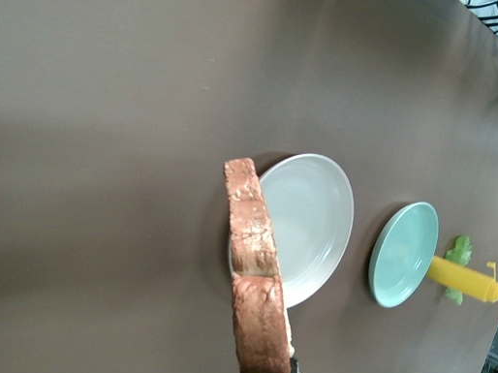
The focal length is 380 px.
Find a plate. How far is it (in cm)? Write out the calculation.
Position in the image: (405, 246)
Opposite edges: (382, 305), (423, 203)
Span in the image = √((423 - 382)² + (305 - 203)²) = 110 px
Real span ≈ 19.7 cm
Distance from the camera = focal length · real span / span in the image = 380 · 19.7 / 110 = 68.1 cm
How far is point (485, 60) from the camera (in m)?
0.699
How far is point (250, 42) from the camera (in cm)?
36.7
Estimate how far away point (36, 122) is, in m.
0.273
